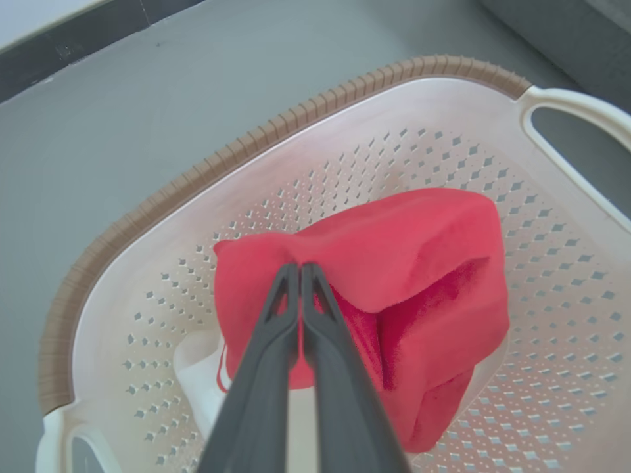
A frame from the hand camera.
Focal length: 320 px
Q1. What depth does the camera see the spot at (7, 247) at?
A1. roughly 31.9 cm

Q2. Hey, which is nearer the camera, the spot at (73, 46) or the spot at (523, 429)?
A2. the spot at (523, 429)

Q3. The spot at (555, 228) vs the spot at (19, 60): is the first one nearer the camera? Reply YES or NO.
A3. YES

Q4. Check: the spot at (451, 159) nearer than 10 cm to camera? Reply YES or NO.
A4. NO

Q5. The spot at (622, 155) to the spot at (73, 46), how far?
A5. roughly 62.9 cm

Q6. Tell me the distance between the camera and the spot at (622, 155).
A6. roughly 33.4 cm

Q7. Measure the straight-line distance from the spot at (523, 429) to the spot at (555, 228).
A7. roughly 11.9 cm

